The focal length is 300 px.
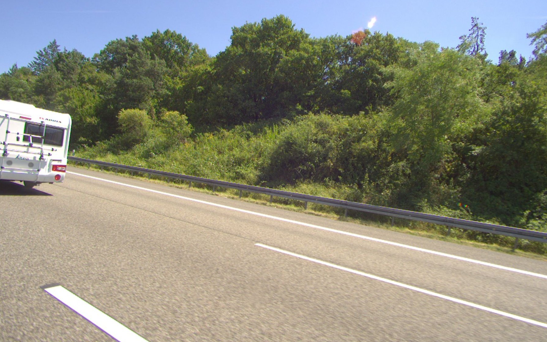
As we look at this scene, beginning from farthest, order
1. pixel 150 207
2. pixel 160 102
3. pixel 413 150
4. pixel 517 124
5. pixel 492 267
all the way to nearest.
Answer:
1. pixel 160 102
2. pixel 413 150
3. pixel 517 124
4. pixel 150 207
5. pixel 492 267

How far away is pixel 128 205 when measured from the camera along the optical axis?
31.4ft

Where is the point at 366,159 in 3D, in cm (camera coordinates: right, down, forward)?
(555, -67, 1794)

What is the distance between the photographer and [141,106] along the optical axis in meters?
34.8

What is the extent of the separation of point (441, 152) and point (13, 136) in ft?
53.5

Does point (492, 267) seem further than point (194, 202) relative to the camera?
No

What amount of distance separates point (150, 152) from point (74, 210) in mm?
20387

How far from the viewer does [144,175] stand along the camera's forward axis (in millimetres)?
23145

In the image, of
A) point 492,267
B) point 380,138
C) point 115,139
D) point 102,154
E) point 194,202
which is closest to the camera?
point 492,267

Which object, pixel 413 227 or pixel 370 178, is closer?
pixel 413 227

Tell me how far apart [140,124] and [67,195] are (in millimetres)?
22472

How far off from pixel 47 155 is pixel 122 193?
5891mm

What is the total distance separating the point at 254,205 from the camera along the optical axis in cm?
1396

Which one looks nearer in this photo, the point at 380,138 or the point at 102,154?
the point at 380,138

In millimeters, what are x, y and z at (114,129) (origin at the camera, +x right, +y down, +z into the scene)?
(-18765, -4712, 36335)

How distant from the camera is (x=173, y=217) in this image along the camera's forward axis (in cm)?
832

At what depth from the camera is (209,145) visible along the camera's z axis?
26.4 m

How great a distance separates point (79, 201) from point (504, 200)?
1701 cm

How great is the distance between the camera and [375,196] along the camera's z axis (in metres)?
14.8

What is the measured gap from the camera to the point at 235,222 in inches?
349

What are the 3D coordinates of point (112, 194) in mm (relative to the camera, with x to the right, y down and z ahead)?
(-6081, 855, 11629)

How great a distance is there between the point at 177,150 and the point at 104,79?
27786mm

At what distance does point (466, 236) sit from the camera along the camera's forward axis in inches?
477
